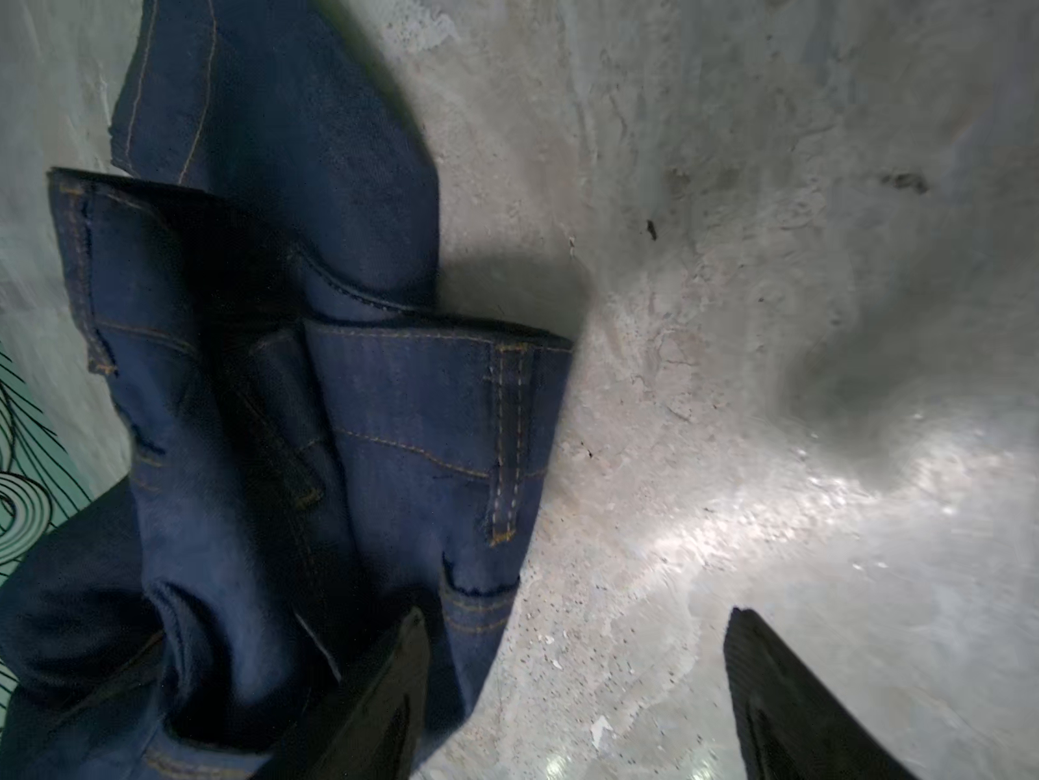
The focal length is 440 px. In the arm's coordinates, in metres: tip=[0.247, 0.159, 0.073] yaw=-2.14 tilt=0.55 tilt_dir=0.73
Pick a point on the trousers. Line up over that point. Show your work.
Trousers: at (257, 405)
Going straight down, the gripper lands at: (666, 485)
Error right in the image ≈ -0.138 m
Error up in the image ≈ 0.020 m
Image right, in the arm's axes = (cos(yaw), sin(yaw)) = (cos(-2.14), sin(-2.14)) = (-0.539, -0.842)
Image up, in the arm's axes = (-sin(yaw), cos(yaw)) = (0.842, -0.539)
Move = error right * image right + error up * image up = -0.138 * (-0.539, -0.842) + 0.020 * (0.842, -0.539) = (0.091, 0.105) m
New position = tip + move = (0.247, 0.159) + (0.091, 0.105) = (0.338, 0.264) m
Distance to move = sqrt(0.091^2 + 0.105^2) = 0.139 m
Already lined up (within 0.02 m)? 0.139 >= 0.02, so no
